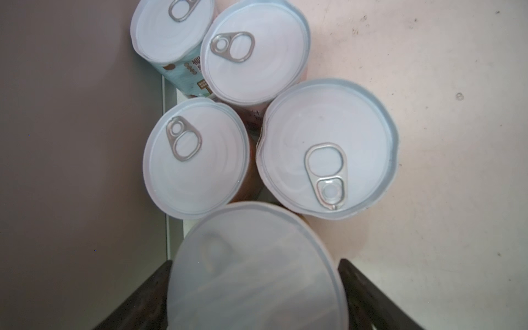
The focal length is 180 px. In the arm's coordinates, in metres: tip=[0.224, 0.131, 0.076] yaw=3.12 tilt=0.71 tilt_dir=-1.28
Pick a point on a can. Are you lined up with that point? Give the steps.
Can: pixel (327, 148)
Spot straight below the gripper: (253, 266)
Offset right in the image ≈ 0.042 m
Offset up in the image ≈ 0.060 m
Image right, in the arm's axes = (cos(yaw), sin(yaw)) = (cos(3.12), sin(3.12)) = (-1.000, 0.022)
Image up, in the arm's axes = (-sin(yaw), cos(yaw)) = (-0.022, -1.000)
Move = offset right · image right + offset up · image up = 0.042 · (-1.000, 0.022) + 0.060 · (-0.022, -1.000) = (-0.043, -0.059) m
New position = tip + move = (0.224, 0.131) + (-0.043, -0.059) = (0.181, 0.072) m
Distance to move = √((-0.043)² + (-0.059)²) = 0.073 m
Lined up (within 0.02 m)? 0.073 ≥ 0.02, so no
